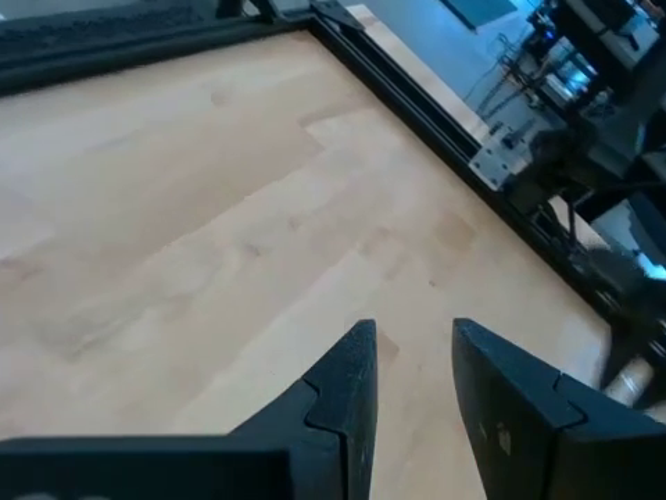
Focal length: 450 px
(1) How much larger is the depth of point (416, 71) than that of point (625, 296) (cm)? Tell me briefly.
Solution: Point (416, 71) sits 37.4 centimeters further back.
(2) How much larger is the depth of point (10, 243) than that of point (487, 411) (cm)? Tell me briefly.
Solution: Point (10, 243) sits 21.9 centimeters further back.
